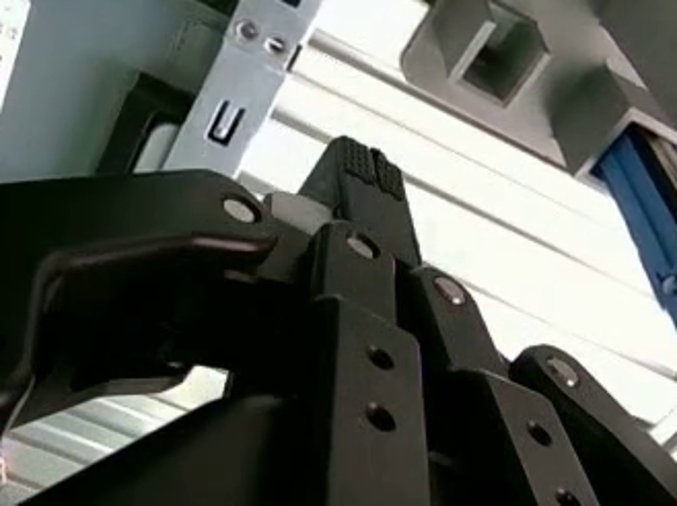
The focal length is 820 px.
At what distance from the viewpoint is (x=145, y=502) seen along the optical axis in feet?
0.233

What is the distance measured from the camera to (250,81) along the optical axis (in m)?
0.182

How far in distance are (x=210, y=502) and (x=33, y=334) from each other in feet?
0.077

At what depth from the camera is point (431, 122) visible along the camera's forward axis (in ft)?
1.237

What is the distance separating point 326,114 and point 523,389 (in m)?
0.284

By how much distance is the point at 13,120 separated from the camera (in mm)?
205

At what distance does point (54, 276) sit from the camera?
87 millimetres

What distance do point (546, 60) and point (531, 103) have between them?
5.4 centimetres

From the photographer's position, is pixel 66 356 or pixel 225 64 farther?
pixel 225 64

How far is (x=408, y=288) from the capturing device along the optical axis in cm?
12.7

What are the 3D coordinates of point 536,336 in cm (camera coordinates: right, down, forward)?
(10.7, 4.5, 44.8)

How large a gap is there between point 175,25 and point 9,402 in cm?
13.8

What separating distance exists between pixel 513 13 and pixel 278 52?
185mm

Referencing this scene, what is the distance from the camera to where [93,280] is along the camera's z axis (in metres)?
0.093

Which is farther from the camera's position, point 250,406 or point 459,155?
point 459,155

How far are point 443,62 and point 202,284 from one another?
0.887 feet

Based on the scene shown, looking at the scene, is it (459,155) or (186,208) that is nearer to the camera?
(186,208)

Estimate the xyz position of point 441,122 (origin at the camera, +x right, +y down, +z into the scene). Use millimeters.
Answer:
(47, -60, 377)

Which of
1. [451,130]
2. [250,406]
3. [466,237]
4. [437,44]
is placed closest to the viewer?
[250,406]

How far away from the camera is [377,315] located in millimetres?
109

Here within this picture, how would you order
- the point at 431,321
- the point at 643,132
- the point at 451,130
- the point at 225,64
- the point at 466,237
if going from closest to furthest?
the point at 431,321
the point at 225,64
the point at 643,132
the point at 451,130
the point at 466,237

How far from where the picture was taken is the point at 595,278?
42.6 cm

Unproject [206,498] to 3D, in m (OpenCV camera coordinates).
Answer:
(-0.012, 0.023, 0.075)
